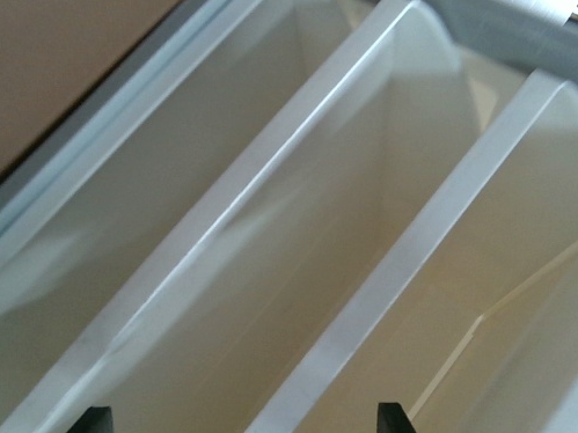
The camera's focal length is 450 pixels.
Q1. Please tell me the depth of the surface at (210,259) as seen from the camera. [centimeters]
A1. 18.3 centimeters or so.

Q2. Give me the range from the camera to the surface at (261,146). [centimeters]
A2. The camera is 17.9 centimeters from the surface at (261,146).

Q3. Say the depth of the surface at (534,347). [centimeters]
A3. The surface at (534,347) sits about 22.1 centimeters away.

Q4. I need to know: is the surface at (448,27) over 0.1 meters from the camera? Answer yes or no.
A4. Yes.

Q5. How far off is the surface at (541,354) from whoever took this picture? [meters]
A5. It's about 0.208 meters away.

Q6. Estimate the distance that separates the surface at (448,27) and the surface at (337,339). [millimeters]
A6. About 147 millimeters.

